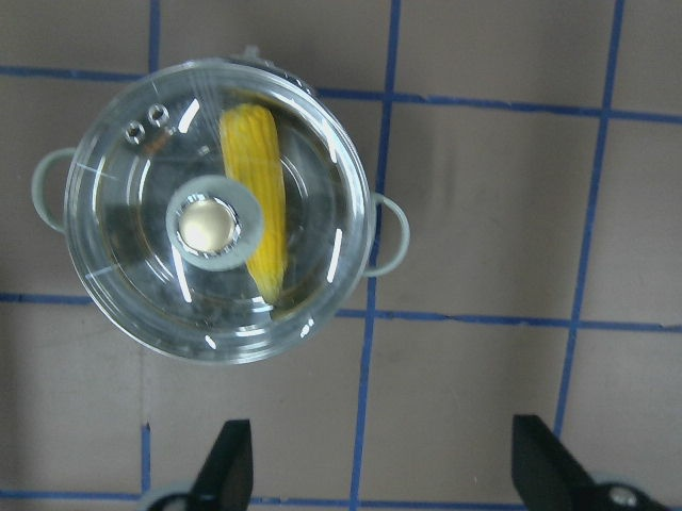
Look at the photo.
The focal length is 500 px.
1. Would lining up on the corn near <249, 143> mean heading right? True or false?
false
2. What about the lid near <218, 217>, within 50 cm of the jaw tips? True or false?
true
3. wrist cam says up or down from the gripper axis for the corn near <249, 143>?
up
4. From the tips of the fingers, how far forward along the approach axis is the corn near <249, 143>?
~28.1 cm
